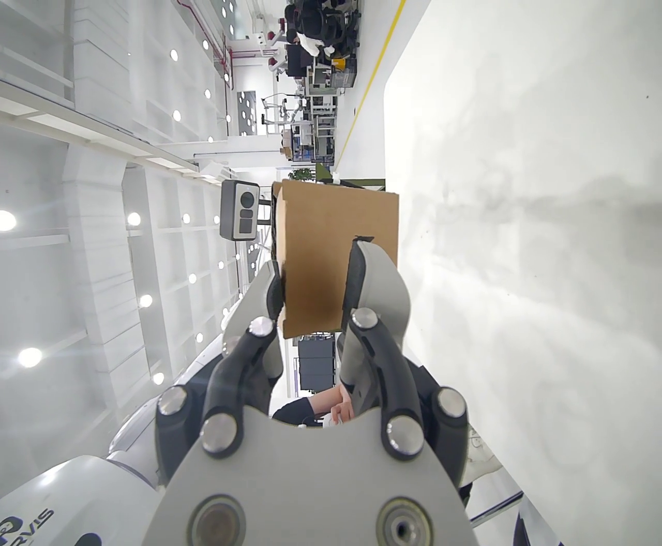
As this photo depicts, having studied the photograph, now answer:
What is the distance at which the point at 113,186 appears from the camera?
3476 millimetres

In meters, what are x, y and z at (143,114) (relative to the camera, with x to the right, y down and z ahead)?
(-2.761, -2.386, 3.713)

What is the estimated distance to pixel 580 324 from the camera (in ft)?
0.55

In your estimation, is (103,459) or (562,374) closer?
(562,374)

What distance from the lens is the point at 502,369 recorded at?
0.26 m

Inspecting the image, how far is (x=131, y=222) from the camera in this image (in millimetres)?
3863

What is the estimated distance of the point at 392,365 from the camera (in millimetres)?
72

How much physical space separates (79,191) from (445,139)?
430.7 cm

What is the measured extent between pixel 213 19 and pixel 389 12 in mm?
5238

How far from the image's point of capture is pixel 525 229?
8.46 inches

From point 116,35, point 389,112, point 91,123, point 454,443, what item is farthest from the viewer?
point 116,35

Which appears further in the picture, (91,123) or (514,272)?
(91,123)

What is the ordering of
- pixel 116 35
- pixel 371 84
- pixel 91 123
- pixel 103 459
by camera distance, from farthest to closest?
pixel 116 35 → pixel 91 123 → pixel 371 84 → pixel 103 459

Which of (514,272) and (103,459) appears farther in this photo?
(103,459)

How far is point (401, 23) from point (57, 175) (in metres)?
4.23

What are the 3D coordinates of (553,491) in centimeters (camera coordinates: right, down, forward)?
(20.6, 19.7, 18.4)

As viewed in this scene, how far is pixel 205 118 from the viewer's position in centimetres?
522.1

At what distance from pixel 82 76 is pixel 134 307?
3168 millimetres

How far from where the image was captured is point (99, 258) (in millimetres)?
3271

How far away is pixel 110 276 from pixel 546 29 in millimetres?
4558

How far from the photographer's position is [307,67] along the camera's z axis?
111.41 inches

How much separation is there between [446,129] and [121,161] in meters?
4.71

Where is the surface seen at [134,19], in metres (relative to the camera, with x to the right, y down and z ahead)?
(-2.770, -3.703, 3.313)
